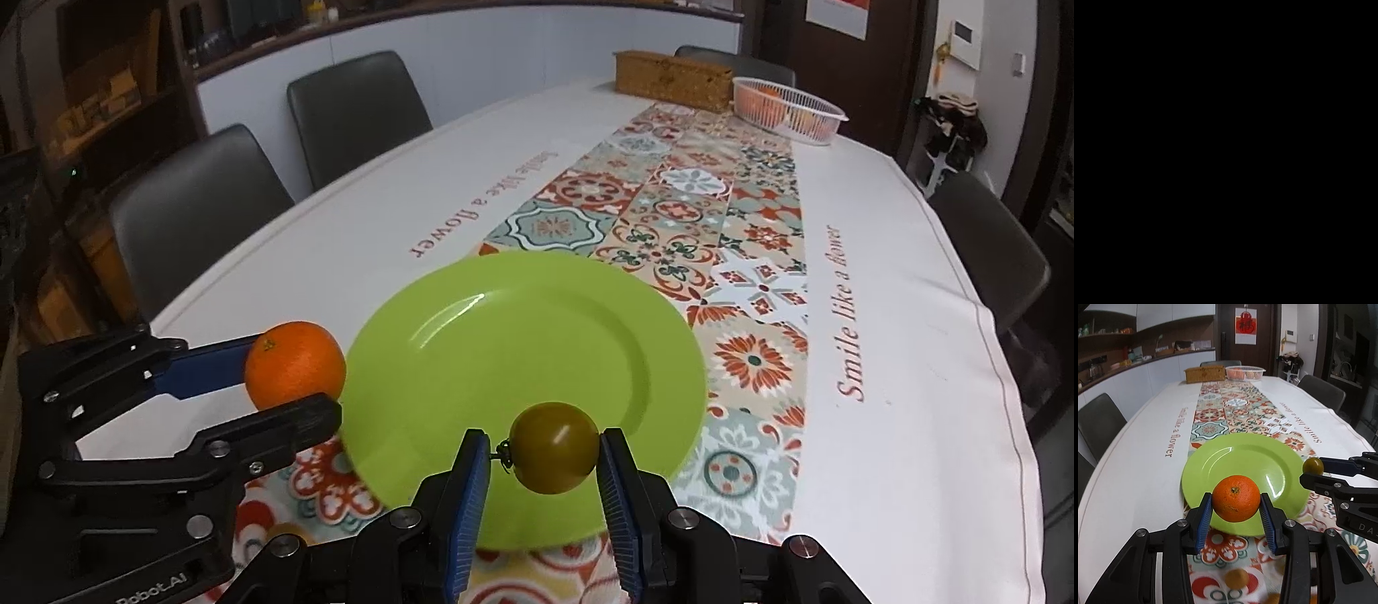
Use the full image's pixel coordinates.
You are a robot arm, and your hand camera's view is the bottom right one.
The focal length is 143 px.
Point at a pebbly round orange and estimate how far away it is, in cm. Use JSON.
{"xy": [1236, 498], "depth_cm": 9.9}
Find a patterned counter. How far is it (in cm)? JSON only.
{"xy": [1128, 470], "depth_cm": 26.1}
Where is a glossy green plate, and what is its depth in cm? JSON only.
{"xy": [1214, 465], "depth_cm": 26.4}
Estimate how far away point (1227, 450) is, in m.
0.290
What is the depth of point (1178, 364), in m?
1.379
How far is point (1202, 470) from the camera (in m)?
0.246
